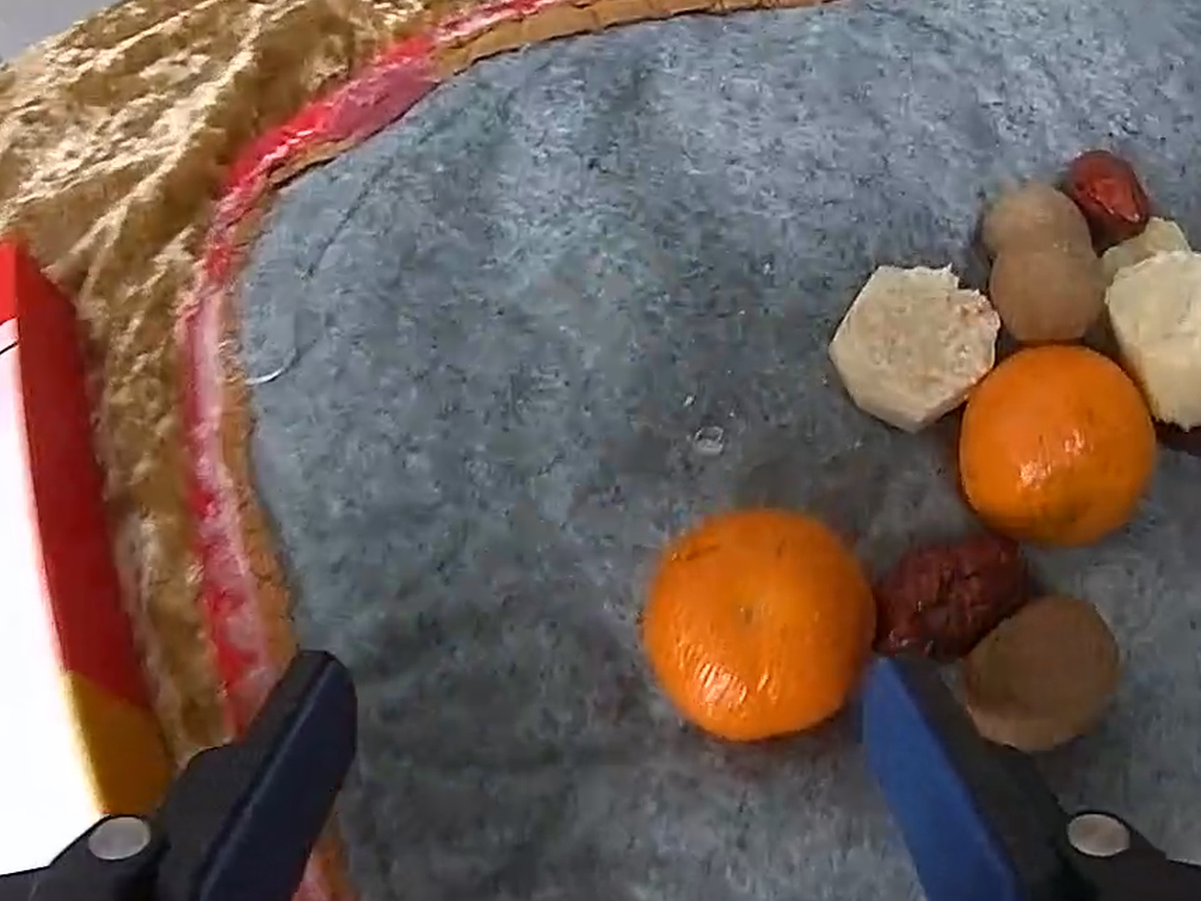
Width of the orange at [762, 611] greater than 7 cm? no
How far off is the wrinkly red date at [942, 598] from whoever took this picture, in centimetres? 13.1
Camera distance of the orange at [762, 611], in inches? 4.8
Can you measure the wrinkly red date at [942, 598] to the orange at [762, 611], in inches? 1.3
